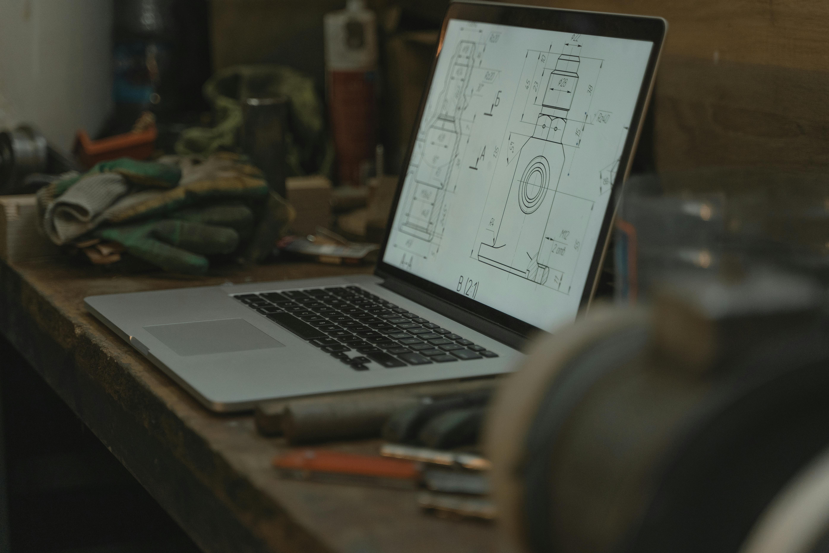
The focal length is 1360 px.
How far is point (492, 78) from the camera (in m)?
1.065
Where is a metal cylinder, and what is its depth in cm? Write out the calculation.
Location: (267, 137)
Edge pixels: (261, 98), (276, 192)
Size in pixels = sqrt((276 - 261)^2 + (192 - 98)^2) = 95 px
Real size: about 9.5 cm
Distance = focal length * real size / size in pixels = 1360 * 9.5 / 95 = 136.0 cm
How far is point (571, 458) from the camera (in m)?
0.674
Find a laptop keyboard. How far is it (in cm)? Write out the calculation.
Location: (362, 328)
Edge pixels: (233, 296), (496, 356)
Size in pixels = sqrt((496 - 233)^2 + (356 - 296)^2) = 270 px
Real size: about 19.8 cm
Distance = focal length * real size / size in pixels = 1360 * 19.8 / 270 = 99.7 cm
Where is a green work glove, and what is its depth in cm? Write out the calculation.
Location: (185, 236)
Edge pixels: (95, 236), (251, 228)
Size in pixels = sqrt((251 - 95)^2 + (236 - 228)^2) = 156 px
Real size: about 13.5 cm
Distance = focal length * real size / size in pixels = 1360 * 13.5 / 156 = 117.7 cm
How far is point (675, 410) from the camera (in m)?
0.653
